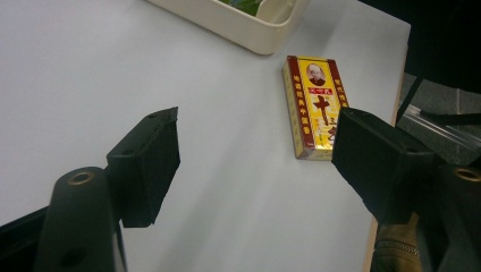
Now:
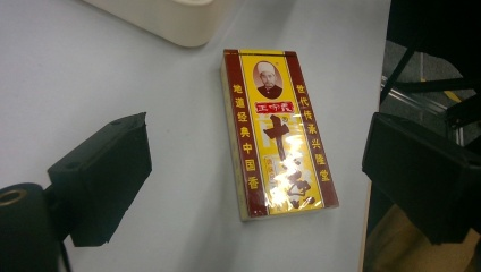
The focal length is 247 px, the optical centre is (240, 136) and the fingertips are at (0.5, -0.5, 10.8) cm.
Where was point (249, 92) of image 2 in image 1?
[303, 81]
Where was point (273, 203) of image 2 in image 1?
[319, 143]
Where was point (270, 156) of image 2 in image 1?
[317, 117]
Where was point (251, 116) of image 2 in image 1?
[305, 94]
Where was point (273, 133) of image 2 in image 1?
[319, 105]
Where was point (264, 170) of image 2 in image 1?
[313, 124]
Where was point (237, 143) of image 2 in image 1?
[296, 108]
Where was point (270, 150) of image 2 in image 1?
[317, 114]
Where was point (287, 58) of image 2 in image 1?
[329, 63]
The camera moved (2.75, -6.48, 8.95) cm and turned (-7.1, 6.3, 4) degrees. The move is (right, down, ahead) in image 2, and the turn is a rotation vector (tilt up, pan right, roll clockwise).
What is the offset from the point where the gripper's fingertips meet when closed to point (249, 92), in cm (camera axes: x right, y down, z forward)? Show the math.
In image 1: (303, 81)
Lens distortion: small
With the camera's turn undone = (303, 81) rotated by (7.1, -6.3, -4) degrees = (271, 46)
Shift in y = 46 - 92 = -46 px
Pixels from centre = 46 - 136 = -90 px
Depth = (focal length * move down - pixels from centre * move ahead) / shift = (247 * (-6.48) - (-90) * 8.95) / (-46) = (-1600.56 - (-805.5)) / (-46) = -795.06 / (-46) = 17.3 cm
Right of the camera = (x - centre x) * depth / focal length = (249 - 240) * 17.3 / 247 = 0.6 cm
Down from the camera = (y - centre y) * depth / focal length = (92 - 136) * 17.3 / 247 = -3.1 cm
From the fingertips = (right, down, depth) - fingertips = (0.6, -3.1, 17.3) - (0.5, -0.5, 10.8) = (0.1, -2.6, 6.5) cm
Is that point where the fingertips would close? no
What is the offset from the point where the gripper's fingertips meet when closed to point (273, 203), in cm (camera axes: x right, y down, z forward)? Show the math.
In image 1: (319, 143)
Lens distortion: small
With the camera's turn undone = (319, 143) rotated by (7.1, -6.3, -4) degrees = (290, 108)
Shift in y = 108 - 203 = -95 px
Pixels from centre = 108 - 136 = -28 px
Depth = (focal length * move down - pixels from centre * move ahead) / shift = (247 * (-6.48) - (-28) * 8.95) / (-95) = (-1600.56 - (-250.6)) / (-95) = -1349.96 / (-95) = 14.2 cm
Right of the camera = (x - centre x) * depth / focal length = (273 - 240) * 14.2 / 247 = 1.9 cm
Down from the camera = (y - centre y) * depth / focal length = (203 - 136) * 14.2 / 247 = 3.9 cm
From the fingertips = (right, down, depth) - fingertips = (1.9, 3.9, 14.2) - (0.5, -0.5, 10.8) = (1.4, 4.4, 3.4) cm
Is that point where the fingertips would close? no
